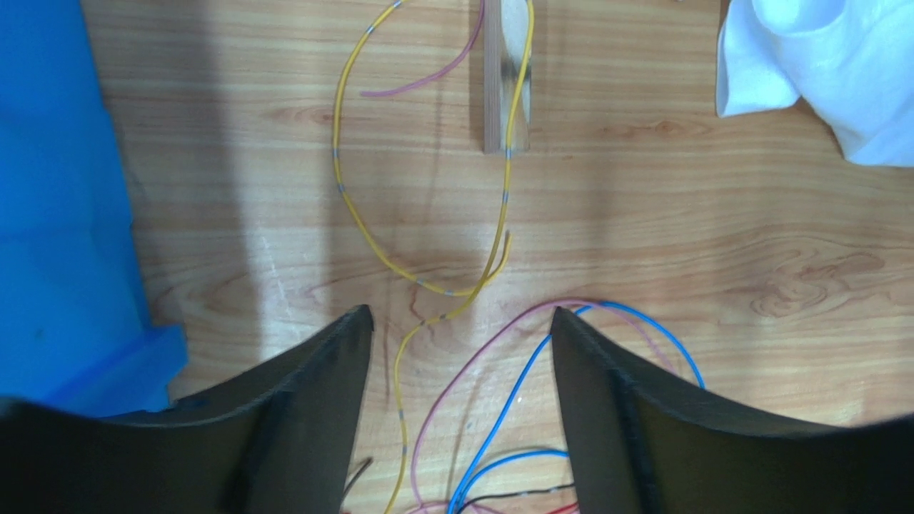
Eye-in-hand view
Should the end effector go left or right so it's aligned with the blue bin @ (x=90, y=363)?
Left
